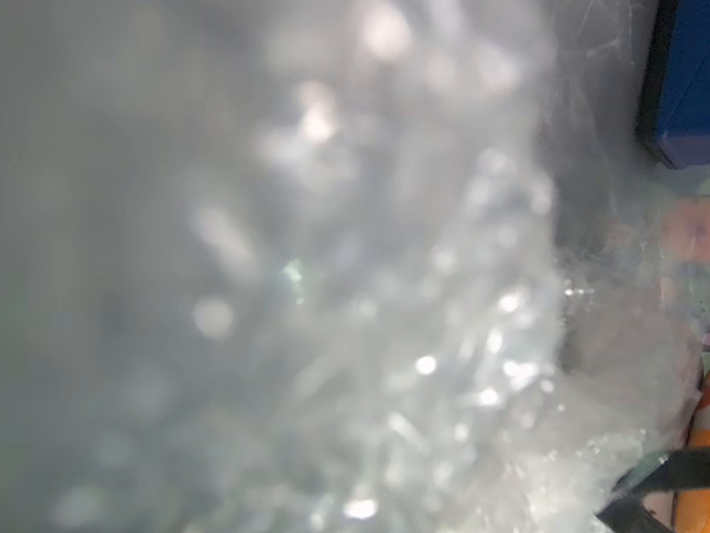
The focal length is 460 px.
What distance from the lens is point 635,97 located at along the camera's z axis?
0.178 m

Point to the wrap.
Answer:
[404, 349]

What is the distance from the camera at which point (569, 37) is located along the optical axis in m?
0.130

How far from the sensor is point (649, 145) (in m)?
0.185

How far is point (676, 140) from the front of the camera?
0.176m

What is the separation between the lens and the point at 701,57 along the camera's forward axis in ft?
0.555

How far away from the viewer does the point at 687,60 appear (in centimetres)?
17.3

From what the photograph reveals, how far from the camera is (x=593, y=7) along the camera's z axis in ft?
0.457
